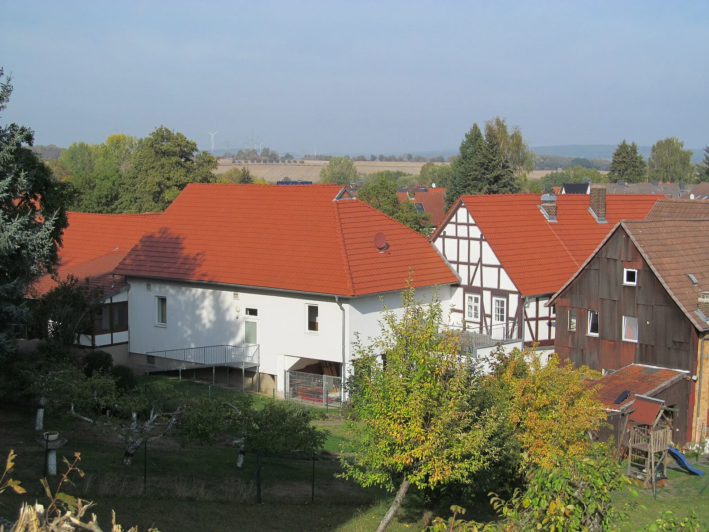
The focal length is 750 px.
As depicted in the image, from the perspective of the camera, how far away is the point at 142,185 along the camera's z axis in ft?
184

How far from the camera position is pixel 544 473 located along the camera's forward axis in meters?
8.14

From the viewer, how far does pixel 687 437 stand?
25766 millimetres

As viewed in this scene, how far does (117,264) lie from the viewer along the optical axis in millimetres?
33719

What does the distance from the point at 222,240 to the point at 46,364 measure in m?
14.0

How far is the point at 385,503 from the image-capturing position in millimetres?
17328

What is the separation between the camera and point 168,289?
3166cm

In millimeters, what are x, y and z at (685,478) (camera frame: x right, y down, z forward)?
(9912, 6362, 22438)

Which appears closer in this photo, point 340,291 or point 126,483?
point 126,483

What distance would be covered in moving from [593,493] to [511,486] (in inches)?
353

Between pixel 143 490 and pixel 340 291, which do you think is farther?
pixel 340 291

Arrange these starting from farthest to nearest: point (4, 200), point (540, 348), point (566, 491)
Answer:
point (540, 348), point (4, 200), point (566, 491)

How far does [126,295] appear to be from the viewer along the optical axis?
3238 centimetres

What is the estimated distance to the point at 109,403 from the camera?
17.1 meters

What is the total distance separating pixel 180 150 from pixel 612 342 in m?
37.5

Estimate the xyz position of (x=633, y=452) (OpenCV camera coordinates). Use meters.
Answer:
(8.52, 5.70, 22.89)

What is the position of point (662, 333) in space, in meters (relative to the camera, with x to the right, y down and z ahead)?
(10.87, 2.39, 26.48)

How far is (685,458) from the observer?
23.9 meters

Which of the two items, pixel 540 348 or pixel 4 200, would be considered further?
pixel 540 348

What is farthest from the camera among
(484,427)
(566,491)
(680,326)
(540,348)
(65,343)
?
(540,348)

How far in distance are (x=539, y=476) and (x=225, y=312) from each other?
2369cm

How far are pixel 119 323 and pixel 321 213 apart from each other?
9838 mm

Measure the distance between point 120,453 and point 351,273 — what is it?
40.3 ft
